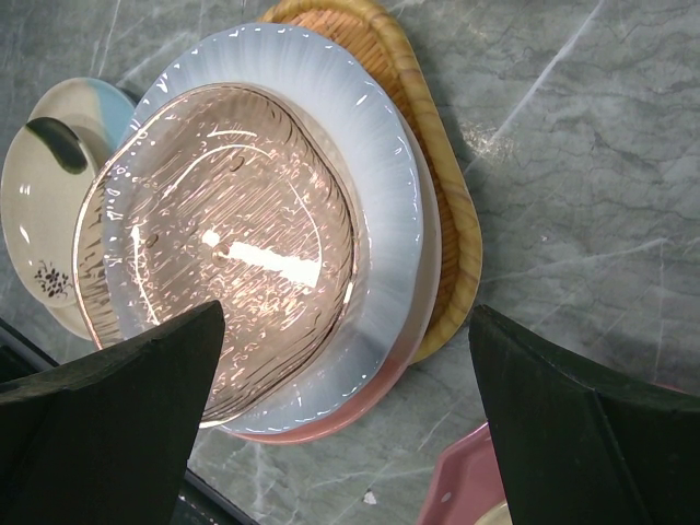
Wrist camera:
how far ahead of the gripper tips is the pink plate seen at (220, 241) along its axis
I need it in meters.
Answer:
0.060 m
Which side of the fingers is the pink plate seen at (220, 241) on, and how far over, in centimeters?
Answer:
Left 6.3 cm
